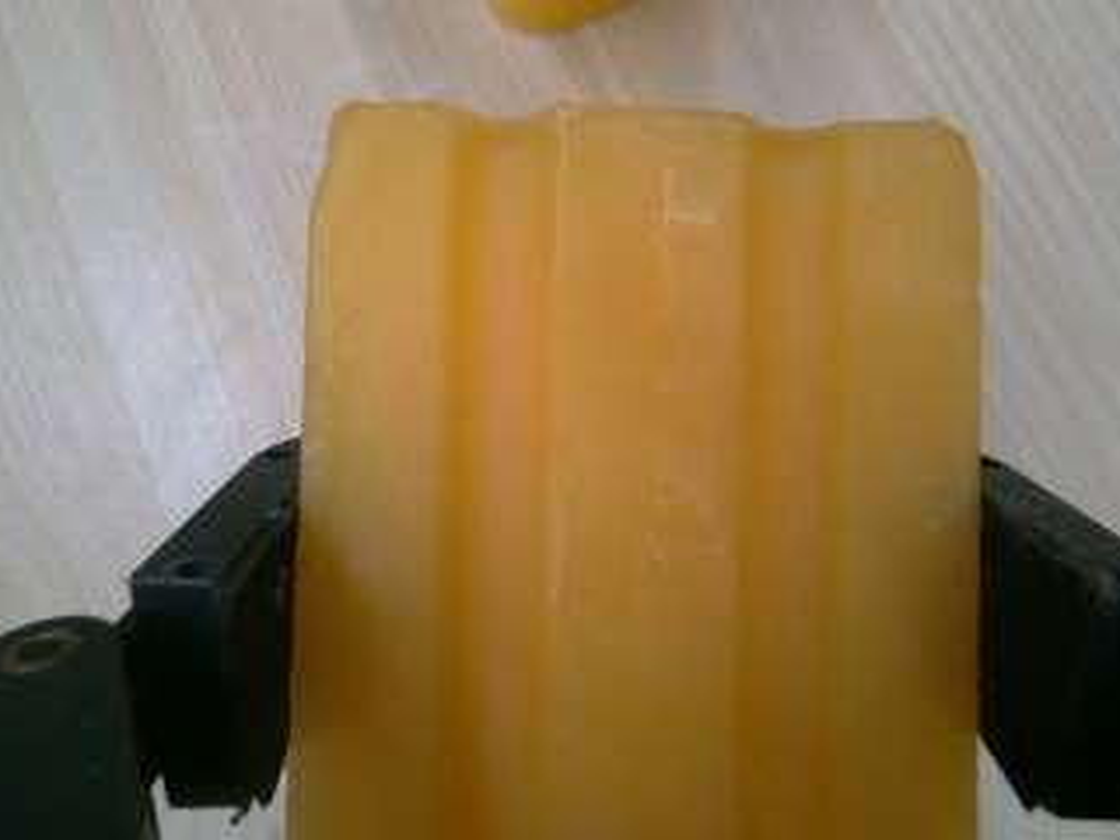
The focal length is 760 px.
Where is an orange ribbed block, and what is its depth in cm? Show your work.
Location: (638, 474)
Edge pixels: (302, 470), (977, 476)
Apparent size = sqrt((977 - 302)^2 + (476 - 470)^2) = 675 px
Real size ≈ 6.7 cm
Depth = focal length * real size / apparent size = 760 * 6.7 / 675 = 7.5 cm
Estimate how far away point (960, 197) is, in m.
0.076
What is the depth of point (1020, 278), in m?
0.163
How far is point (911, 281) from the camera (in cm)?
7.4
